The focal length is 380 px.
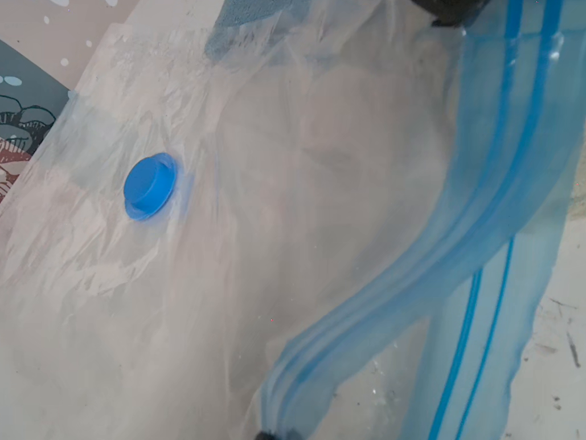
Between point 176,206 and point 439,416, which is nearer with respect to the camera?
point 439,416

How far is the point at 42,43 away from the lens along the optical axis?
430mm

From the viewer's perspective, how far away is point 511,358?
0.149m

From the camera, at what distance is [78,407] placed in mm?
243

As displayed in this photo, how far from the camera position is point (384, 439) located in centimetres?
15.7

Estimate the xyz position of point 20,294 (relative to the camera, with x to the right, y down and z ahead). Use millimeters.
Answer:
(-243, 62, 329)

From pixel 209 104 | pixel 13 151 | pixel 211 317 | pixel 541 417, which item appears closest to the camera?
pixel 541 417

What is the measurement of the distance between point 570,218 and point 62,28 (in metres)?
0.515

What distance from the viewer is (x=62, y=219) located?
1.132 ft

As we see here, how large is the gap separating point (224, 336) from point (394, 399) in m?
0.097

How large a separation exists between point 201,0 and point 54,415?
35.8cm

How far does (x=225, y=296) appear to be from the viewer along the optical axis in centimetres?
22.2

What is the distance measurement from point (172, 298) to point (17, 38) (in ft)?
1.210

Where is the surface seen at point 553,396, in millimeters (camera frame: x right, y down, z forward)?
(92, 59, 139)

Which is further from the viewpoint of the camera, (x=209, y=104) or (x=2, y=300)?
(x=2, y=300)

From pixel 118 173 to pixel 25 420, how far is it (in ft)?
0.619

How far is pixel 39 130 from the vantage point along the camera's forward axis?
45.4cm

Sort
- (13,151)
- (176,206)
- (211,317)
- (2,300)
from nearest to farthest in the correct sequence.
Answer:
(211,317), (176,206), (2,300), (13,151)

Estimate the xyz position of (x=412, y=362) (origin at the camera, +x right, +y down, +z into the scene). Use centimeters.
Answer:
(5.0, 5.6, 16.3)

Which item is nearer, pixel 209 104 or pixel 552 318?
pixel 552 318

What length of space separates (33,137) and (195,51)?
0.253 metres

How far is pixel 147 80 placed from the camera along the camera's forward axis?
1.212 feet

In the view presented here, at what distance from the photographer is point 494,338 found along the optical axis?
154 mm
